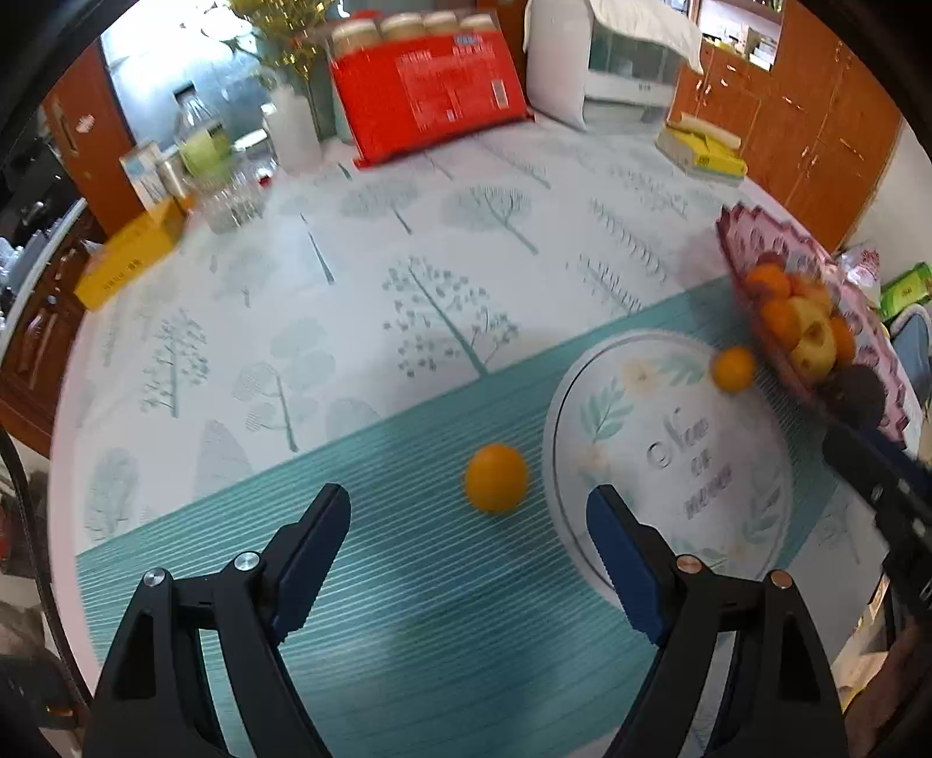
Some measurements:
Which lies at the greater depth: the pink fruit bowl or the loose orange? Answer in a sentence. Comparing the loose orange and the pink fruit bowl, the more distant object is the pink fruit bowl.
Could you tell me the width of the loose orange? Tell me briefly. Edge to edge, the loose orange spans 3.3 centimeters.
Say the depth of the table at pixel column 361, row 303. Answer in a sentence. The estimated depth of the table from the camera is 25.5 centimeters.
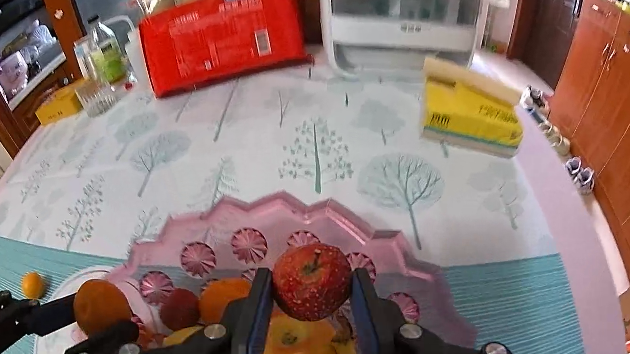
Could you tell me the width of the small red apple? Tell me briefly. Edge to edge, the small red apple spans 3.0 centimeters.
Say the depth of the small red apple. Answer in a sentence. The estimated depth of the small red apple from the camera is 10.2 centimeters.
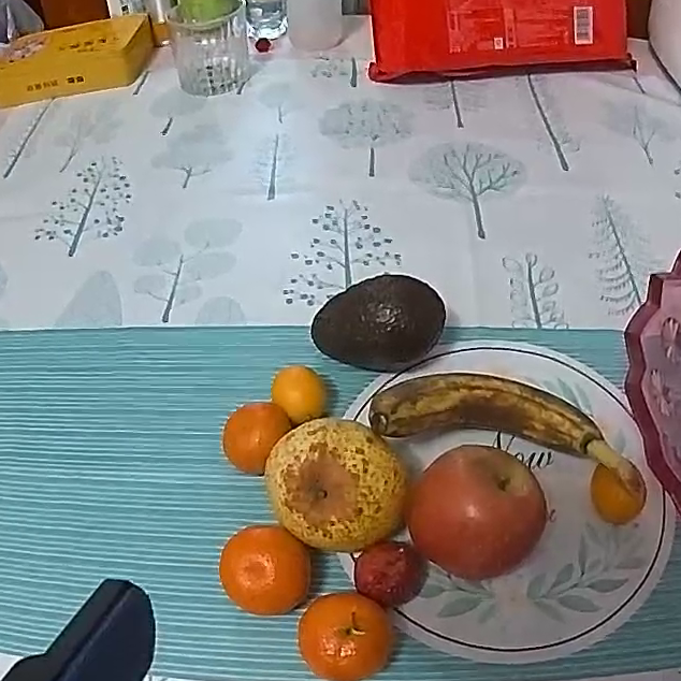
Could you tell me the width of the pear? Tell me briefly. Edge to edge, the pear spans 6.7 centimeters.
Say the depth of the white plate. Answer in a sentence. The estimated depth of the white plate from the camera is 33.0 centimeters.
